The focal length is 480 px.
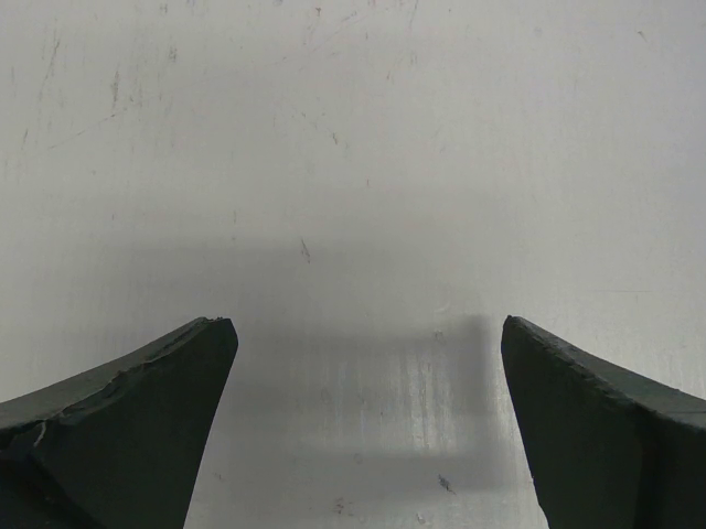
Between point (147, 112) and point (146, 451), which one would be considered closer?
point (146, 451)

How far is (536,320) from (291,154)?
109 mm

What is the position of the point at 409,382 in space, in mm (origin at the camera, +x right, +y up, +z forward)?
(19, -40, 161)

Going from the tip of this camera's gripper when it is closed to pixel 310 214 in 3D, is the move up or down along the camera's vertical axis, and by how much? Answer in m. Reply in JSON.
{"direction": "up", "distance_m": 0.038}

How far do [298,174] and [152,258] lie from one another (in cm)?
6.1

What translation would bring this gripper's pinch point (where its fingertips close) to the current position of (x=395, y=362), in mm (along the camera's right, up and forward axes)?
(12, -13, 14)

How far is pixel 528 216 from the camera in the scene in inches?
7.00

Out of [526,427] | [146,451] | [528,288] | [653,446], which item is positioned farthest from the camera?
[528,288]

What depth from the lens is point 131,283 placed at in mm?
171

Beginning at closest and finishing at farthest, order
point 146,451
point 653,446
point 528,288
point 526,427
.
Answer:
point 653,446, point 146,451, point 526,427, point 528,288

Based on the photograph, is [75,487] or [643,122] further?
[643,122]

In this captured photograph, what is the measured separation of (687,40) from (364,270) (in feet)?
0.572

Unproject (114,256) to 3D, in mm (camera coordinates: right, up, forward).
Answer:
(-86, 3, 174)

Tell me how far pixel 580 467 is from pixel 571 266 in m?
0.094

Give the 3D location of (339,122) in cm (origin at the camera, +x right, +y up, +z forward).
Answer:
(-0.5, 5.6, 19.0)

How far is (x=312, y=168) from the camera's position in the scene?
0.184 metres

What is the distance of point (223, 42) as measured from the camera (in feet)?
0.659

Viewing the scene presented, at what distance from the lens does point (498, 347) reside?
0.537ft

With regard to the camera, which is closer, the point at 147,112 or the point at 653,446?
the point at 653,446

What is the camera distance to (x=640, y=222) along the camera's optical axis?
0.177 m

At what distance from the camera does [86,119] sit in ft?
0.623

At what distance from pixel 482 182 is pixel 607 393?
0.368 ft

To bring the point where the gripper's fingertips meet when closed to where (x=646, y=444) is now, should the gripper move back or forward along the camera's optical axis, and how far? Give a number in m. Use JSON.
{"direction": "back", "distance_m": 0.078}

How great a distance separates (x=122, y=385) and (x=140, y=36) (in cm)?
16.8

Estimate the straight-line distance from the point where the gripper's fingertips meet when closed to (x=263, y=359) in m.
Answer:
0.038

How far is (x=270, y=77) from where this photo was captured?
19.6cm

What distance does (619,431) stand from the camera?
0.260ft
